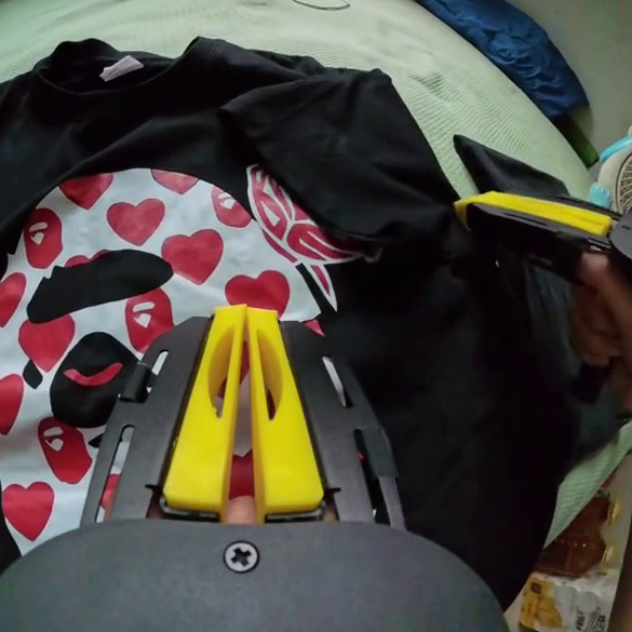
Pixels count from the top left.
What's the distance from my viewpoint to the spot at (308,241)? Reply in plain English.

The image puts the spot at (308,241) at a depth of 20.2 cm.

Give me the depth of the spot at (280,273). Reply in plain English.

Measured from the camera, the spot at (280,273) is 19.0 cm away.

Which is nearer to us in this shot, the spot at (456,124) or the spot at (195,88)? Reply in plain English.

Of the spot at (195,88) and the spot at (456,124), the one nearer the lens is the spot at (195,88).

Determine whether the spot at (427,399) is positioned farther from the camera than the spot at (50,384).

yep

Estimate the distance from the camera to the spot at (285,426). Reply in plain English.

The camera sees the spot at (285,426) at a depth of 7.8 cm.

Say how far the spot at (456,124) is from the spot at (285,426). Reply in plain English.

The straight-line distance between the spot at (456,124) and the spot at (285,426) is 44.2 cm.

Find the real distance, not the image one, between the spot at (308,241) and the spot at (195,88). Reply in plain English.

Going straight from the spot at (308,241) to the spot at (195,88) covers 16.5 cm.

